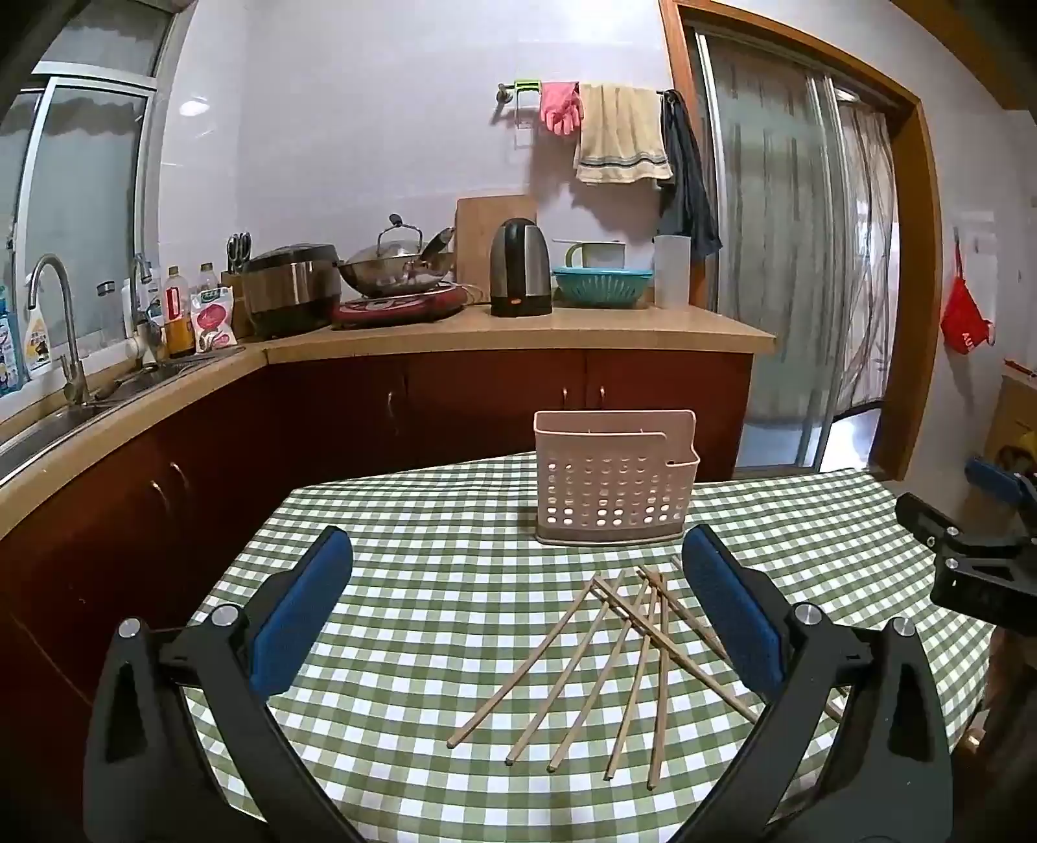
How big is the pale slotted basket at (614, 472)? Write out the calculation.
Real size ~ 15.6 cm
Edges: (616, 411), (617, 543)
Size in the image = sqrt((617 - 616)**2 + (543 - 411)**2) = 132 px
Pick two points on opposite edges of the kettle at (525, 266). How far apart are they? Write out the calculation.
Real size ~ 13.6 cm
Edges: (490, 267), (549, 266)
Size in the image = sqrt((549 - 490)**2 + (267 - 266)**2) = 59 px
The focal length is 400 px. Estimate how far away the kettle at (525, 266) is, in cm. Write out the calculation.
Distance = focal length * real size / size in the image = 400 * 13.6 / 59 = 92.2 cm
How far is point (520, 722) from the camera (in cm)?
24.5
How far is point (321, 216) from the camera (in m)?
1.19
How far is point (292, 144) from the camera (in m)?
1.08
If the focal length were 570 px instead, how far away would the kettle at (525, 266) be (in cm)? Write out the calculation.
Distance = focal length * real size / size in the image = 570 * 13.6 / 59 = 131.4 cm
